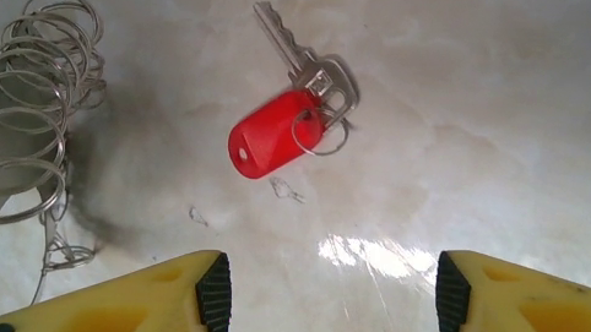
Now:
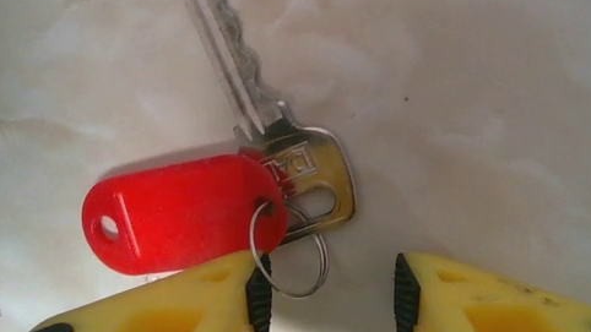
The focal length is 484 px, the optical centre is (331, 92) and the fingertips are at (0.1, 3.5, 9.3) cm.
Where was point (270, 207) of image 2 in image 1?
[313, 115]
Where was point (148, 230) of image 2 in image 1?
[261, 149]
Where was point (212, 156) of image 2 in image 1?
[282, 94]
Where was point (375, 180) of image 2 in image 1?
[365, 78]
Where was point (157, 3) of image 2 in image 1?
[242, 21]
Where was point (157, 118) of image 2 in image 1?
[254, 83]
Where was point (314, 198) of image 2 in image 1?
[335, 99]
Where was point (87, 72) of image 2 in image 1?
[220, 70]
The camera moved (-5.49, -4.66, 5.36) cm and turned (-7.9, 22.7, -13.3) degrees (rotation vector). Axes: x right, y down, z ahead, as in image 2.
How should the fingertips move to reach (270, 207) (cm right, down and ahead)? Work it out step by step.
In image 1: (313, 115)
Lens distortion: small
With the camera's turn undone = (313, 115) rotated by (7.9, -22.7, 13.3) degrees = (111, 17)
Parallax in y = 17 − 207 = -190 px
Pixels from centre = 17 − 92 = -75 px
Depth = (focal length × move down − pixels from centre × move ahead) ÷ parallax = (484 × (-4.66) − (-75) × 5.36) ÷ (-190) = (-2255.44 − (-402)) ÷ (-190) = -1853.44 ÷ (-190) = 9.8 cm
Right of the camera = (x − centre x) × depth ÷ focal length = (270 − 331) × 9.8 ÷ 484 = -1.2 cm
Down from the camera = (y − centre y) × depth ÷ focal length = (207 − 92) × 9.8 ÷ 484 = 2.3 cm
From the fingertips = (right, down, depth) − fingertips = (-1.2, 2.3, 9.8) − (0.1, 3.5, 9.3) = (-1.3, -1.2, 0.5) cm
Between the fingers? maybe
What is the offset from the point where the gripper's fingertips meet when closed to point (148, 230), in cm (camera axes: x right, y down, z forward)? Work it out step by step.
In image 1: (261, 149)
Lens distortion: small
With the camera's turn undone = (261, 149) rotated by (7.9, -22.7, 13.3) degrees = (38, 40)
Parallax in y = 40 − 230 = -190 px
Pixels from centre = 40 − 92 = -52 px
Depth = (focal length × move down − pixels from centre × move ahead) ÷ parallax = (484 × (-4.66) − (-52) × 5.36) ÷ (-190) = (-2255.44 − (-278.72)) ÷ (-190) = -1976.72 ÷ (-190) = 10.4 cm
Right of the camera = (x − centre x) × depth ÷ focal length = (148 − 331) × 10.4 ÷ 484 = -3.9 cm
Down from the camera = (y − centre y) × depth ÷ focal length = (230 − 92) × 10.4 ÷ 484 = 3.0 cm
From the fingertips = (right, down, depth) − fingertips = (-3.9, 3.0, 10.4) − (0.1, 3.5, 9.3) = (-4.0, -0.5, 1.1) cm
Between the fingers? maybe
